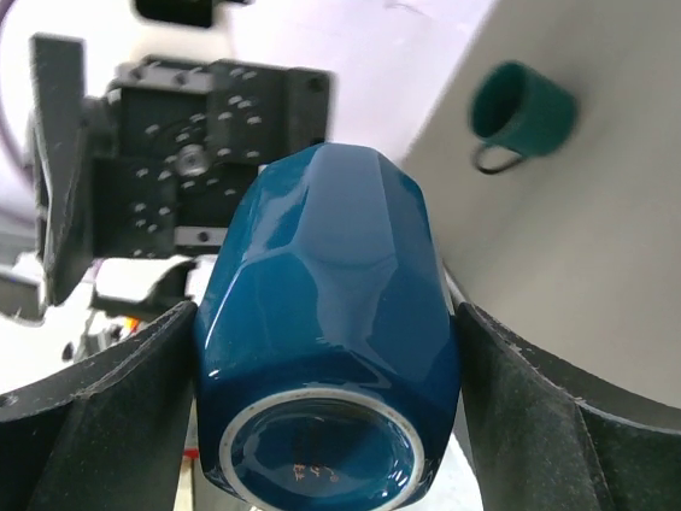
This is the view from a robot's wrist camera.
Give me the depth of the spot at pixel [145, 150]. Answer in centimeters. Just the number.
23.4
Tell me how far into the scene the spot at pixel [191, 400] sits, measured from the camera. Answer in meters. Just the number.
0.125
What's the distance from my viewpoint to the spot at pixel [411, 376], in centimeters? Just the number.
10.0
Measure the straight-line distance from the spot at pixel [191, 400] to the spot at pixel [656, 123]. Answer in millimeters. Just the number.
481
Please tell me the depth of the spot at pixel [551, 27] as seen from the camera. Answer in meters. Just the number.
0.565
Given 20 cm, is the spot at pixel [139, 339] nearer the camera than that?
yes
